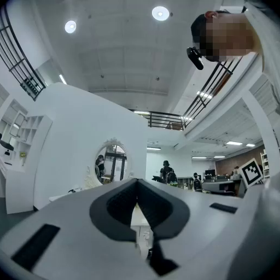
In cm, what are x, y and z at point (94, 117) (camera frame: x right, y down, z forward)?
(-78.9, -39.1, 130.6)

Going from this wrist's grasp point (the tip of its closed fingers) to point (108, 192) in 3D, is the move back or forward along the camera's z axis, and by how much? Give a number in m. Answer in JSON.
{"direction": "back", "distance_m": 0.045}

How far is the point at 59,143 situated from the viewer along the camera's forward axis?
1.082 m

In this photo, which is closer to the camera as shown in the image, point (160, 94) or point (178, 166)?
point (178, 166)

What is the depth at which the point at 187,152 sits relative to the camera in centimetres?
429.3

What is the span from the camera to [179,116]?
143.07 inches

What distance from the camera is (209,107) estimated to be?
6.713 ft

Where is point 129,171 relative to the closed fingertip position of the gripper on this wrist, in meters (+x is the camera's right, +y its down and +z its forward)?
(-0.135, 0.353, 0.889)

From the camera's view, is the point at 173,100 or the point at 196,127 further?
the point at 173,100

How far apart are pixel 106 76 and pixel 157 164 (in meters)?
5.545

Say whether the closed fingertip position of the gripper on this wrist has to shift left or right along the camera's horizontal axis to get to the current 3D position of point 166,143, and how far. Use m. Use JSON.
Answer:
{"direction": "right", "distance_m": 1.197}

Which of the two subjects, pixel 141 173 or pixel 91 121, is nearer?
pixel 141 173

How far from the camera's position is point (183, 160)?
4092 millimetres

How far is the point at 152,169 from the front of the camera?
12.200ft

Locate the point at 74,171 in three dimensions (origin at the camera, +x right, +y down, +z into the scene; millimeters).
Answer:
(-919, 442, 936)

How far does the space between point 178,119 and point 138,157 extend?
323.5cm

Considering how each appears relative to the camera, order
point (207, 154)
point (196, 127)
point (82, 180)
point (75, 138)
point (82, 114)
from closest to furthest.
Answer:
1. point (82, 180)
2. point (75, 138)
3. point (82, 114)
4. point (196, 127)
5. point (207, 154)

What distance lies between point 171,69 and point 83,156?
526.3cm

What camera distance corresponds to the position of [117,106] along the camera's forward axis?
1.459 metres

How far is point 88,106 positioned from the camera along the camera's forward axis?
1408 millimetres

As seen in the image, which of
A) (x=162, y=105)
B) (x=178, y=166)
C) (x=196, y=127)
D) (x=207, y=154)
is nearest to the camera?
(x=196, y=127)

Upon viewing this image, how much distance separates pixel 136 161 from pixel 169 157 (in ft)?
10.962

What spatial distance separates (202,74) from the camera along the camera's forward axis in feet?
10.354

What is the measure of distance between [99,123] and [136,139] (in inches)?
26.30

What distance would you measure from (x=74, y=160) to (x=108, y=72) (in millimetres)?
4862

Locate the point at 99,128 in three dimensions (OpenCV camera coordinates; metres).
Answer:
(-0.653, -0.190, 1.232)

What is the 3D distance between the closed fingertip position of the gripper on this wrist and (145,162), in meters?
1.043
